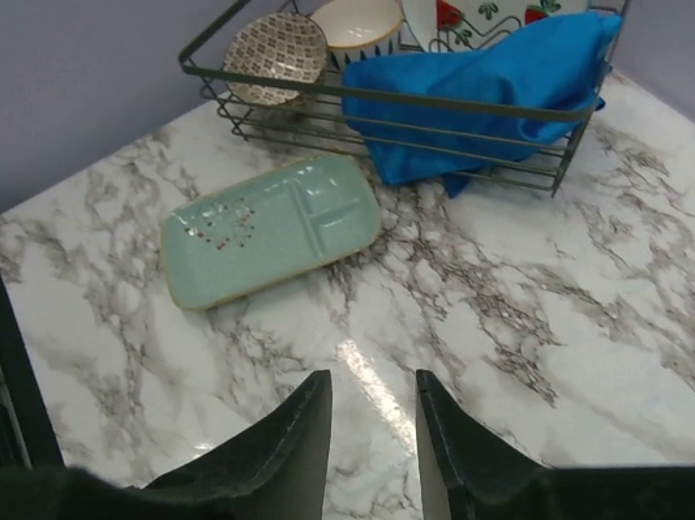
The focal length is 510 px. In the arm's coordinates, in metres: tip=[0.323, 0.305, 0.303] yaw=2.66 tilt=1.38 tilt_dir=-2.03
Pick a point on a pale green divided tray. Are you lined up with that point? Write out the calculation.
Pale green divided tray: at (247, 237)
Going straight down, the gripper lands at: (420, 518)
Error right in the image ≈ -0.170 m
Error up in the image ≈ 0.274 m
Image right, in the arm's axes = (cos(yaw), sin(yaw)) = (cos(2.66), sin(2.66)) = (-0.886, 0.463)
Image up, in the arm's axes = (-sin(yaw), cos(yaw)) = (-0.463, -0.886)
Move = error right × image right + error up × image up = -0.170 × (-0.886, 0.463) + 0.274 × (-0.463, -0.886) = (0.024, -0.321) m
Target = tip + move = (0.323, 0.305) + (0.024, -0.321) = (0.347, -0.016) m
Length of the move = √(0.024² + (-0.321)²) = 0.322 m
Lined up (within 0.02 m)? 0.322 ≥ 0.02, so no
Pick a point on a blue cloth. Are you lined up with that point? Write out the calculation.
Blue cloth: at (548, 65)
Going straight down, the gripper lands at: (420, 518)
Error right in the image ≈ 0.124 m
Error up in the image ≈ 0.329 m
Image right, in the arm's axes = (cos(yaw), sin(yaw)) = (cos(2.66), sin(2.66)) = (-0.886, 0.463)
Image up, in the arm's axes = (-sin(yaw), cos(yaw)) = (-0.463, -0.886)
Move = error right × image right + error up × image up = 0.124 × (-0.886, 0.463) + 0.329 × (-0.463, -0.886) = (-0.262, -0.234) m
Target = tip + move = (0.323, 0.305) + (-0.262, -0.234) = (0.061, 0.071) m
Length of the move = √((-0.262)² + (-0.234)²) = 0.351 m
Lined up (within 0.02 m)? 0.351 ≥ 0.02, so no
